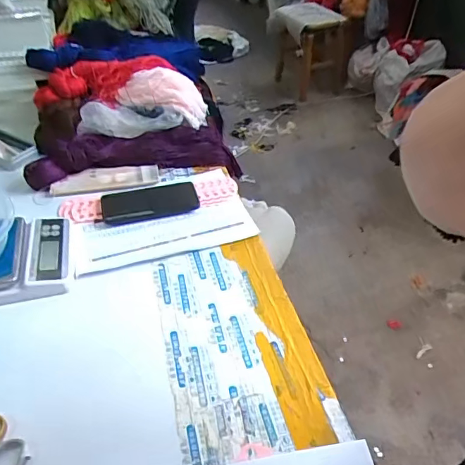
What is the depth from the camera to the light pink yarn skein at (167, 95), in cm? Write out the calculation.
Opposite edges: (118, 91), (206, 120)
Actual span across the view ~ 21.4 cm
Span in the image = sqrt((206 - 118)**2 + (120 - 91)**2) = 93 px
Focal length ~ 450 px
Distance from the camera = focal length * actual span / span in the image = 450 * 21.4 / 93 = 103.5 cm
